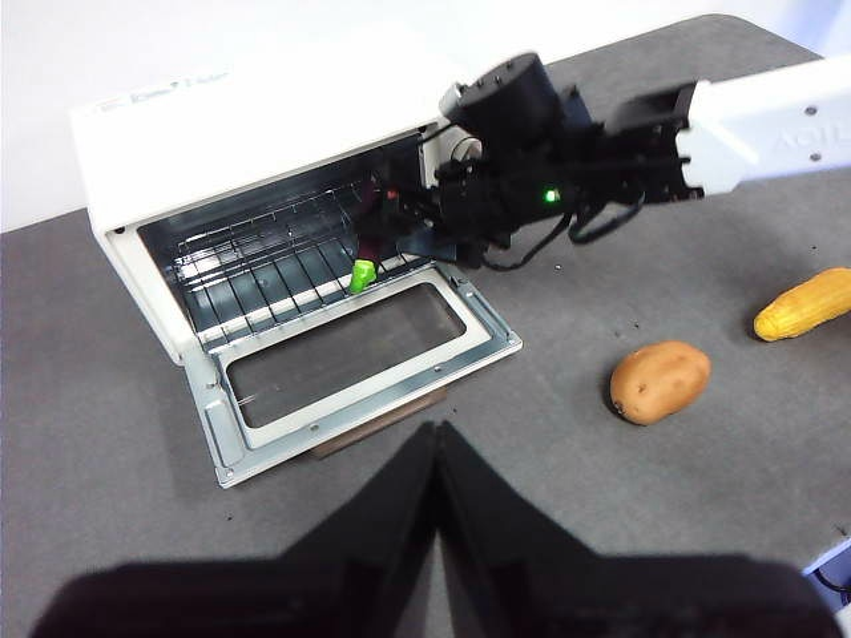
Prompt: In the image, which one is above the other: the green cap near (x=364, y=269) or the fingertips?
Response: the green cap near (x=364, y=269)

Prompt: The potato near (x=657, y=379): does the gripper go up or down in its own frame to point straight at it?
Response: down

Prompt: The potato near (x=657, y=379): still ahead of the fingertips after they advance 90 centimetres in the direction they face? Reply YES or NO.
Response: NO

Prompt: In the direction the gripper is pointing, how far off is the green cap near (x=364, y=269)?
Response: about 43.7 centimetres

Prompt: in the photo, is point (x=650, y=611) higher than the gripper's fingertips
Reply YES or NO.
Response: NO

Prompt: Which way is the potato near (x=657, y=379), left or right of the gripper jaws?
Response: right

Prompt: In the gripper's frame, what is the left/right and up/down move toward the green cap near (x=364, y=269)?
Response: 6.7 centimetres left, then 8.1 centimetres down

